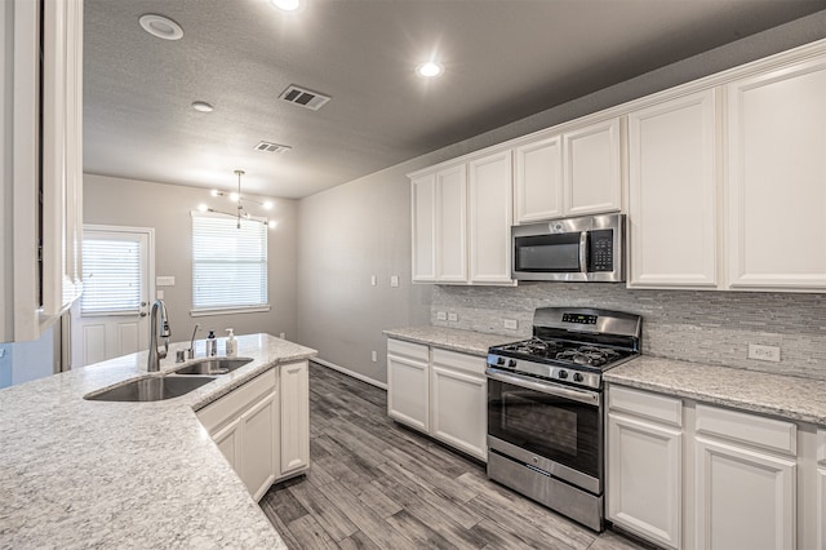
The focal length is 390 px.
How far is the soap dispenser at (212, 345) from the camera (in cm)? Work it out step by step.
Edges: (211, 330), (211, 356)
Actual span ≈ 18.1 cm
Span in pixels = 356 − 330 = 26 px
Distance from the camera = focal length × actual span ÷ span in pixels = 390 × 18.1 ÷ 26 = 271.5 cm
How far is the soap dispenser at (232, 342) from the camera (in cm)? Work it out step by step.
Edges: (231, 328), (231, 356)
Actual span ≈ 18.9 cm
Span in pixels = 356 − 328 = 28 px
Distance from the camera = focal length × actual span ÷ span in pixels = 390 × 18.9 ÷ 28 = 263.2 cm
